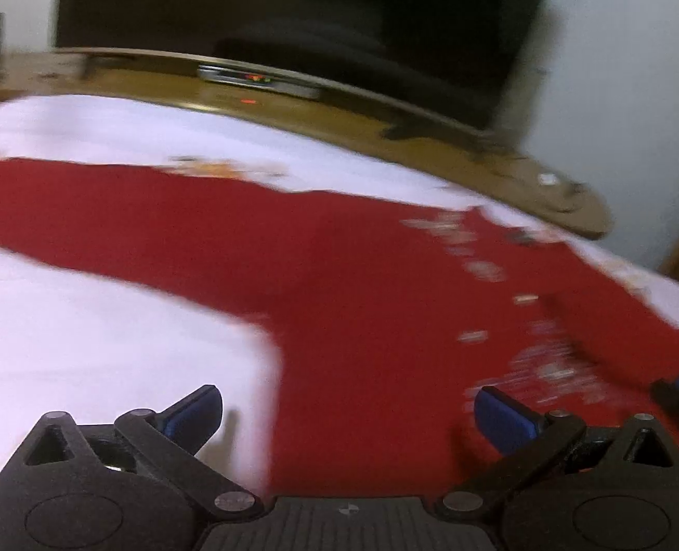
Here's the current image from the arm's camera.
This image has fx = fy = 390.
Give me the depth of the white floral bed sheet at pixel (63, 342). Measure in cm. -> 15.3 centimetres
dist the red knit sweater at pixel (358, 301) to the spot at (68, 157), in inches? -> 10.9 inches
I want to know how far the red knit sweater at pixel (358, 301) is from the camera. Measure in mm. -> 229 millimetres
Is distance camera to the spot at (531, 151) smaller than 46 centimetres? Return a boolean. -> false
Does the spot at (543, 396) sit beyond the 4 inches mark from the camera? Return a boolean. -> true
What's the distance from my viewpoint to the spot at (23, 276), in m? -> 0.170 metres
